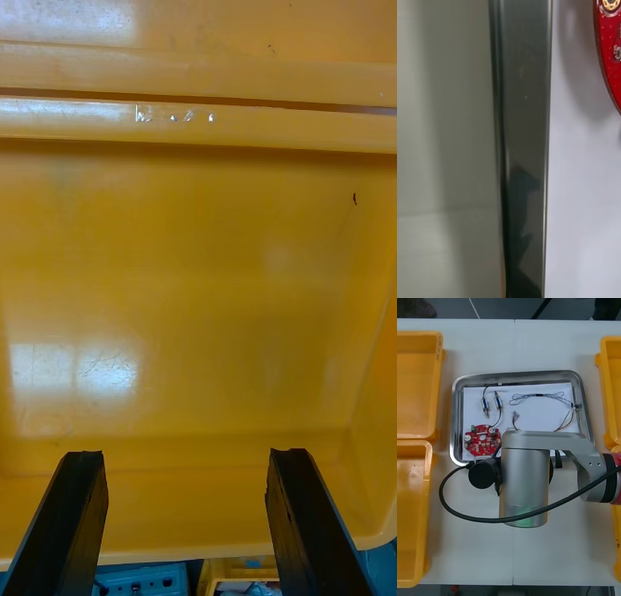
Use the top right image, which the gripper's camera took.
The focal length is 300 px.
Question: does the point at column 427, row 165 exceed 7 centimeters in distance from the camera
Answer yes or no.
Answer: yes

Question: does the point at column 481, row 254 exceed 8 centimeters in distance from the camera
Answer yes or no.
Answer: yes

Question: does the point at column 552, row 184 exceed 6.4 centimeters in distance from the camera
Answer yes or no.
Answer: yes

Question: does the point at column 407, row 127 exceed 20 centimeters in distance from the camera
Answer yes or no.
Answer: no

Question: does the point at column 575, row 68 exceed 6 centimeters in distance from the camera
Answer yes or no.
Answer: yes

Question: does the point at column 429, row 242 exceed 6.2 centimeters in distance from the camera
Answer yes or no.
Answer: yes

